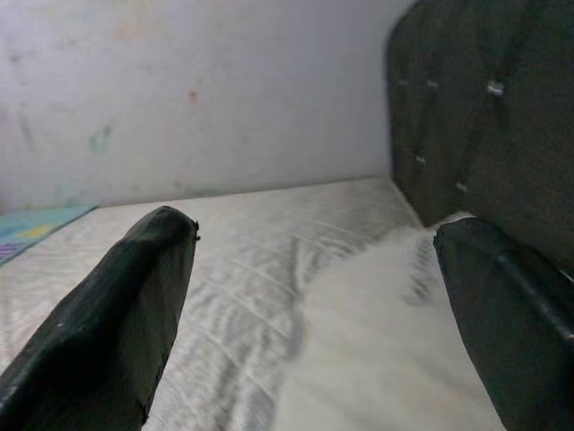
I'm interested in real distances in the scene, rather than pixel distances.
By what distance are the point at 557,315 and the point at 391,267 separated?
41.7cm

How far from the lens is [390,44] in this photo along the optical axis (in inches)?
43.85

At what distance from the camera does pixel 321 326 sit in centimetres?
42.1

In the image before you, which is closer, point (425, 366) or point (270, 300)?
point (425, 366)

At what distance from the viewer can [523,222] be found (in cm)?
44.4

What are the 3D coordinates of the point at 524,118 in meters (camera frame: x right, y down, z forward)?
(0.276, -0.107, 0.423)

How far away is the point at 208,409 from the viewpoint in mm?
504

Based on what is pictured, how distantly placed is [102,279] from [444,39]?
74.1 centimetres

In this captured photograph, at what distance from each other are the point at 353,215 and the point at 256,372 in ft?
1.959

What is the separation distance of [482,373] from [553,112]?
0.392 meters

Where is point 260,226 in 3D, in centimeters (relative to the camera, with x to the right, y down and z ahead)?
(-7.6, 4.5, 108.2)

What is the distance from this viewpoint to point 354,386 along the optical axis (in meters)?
0.310

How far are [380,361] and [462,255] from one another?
0.867 ft

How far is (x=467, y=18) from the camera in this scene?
0.557m

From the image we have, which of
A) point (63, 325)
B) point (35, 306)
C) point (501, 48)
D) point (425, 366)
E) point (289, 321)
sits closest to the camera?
point (63, 325)

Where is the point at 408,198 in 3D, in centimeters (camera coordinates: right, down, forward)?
(34.8, -3.6, 104.2)

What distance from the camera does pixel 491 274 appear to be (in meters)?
0.077

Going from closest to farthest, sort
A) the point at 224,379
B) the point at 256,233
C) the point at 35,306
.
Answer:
the point at 224,379 < the point at 35,306 < the point at 256,233

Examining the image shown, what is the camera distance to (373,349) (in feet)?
1.106

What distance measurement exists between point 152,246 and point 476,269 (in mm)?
71

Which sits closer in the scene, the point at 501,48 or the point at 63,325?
the point at 63,325

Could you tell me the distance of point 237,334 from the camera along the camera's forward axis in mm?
646

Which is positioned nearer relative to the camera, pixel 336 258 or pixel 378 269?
pixel 378 269
